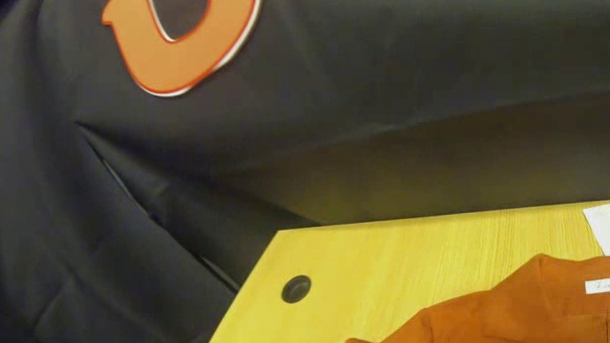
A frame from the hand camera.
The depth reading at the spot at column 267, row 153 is 41.5 centimeters.
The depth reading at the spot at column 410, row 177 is 37.7 centimeters.
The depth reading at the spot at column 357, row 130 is 35.5 centimeters.
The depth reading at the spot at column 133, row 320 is 67.9 centimeters.
